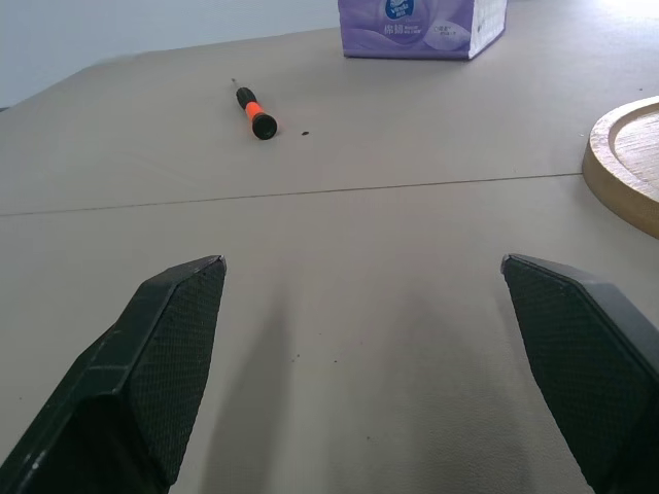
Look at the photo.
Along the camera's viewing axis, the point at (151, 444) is 6.1 cm out.
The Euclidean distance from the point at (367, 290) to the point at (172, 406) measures 8.3 cm.
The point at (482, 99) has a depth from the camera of 26.7 cm.
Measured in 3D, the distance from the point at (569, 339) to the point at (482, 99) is 23.1 cm.
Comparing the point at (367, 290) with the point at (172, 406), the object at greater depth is the point at (367, 290).
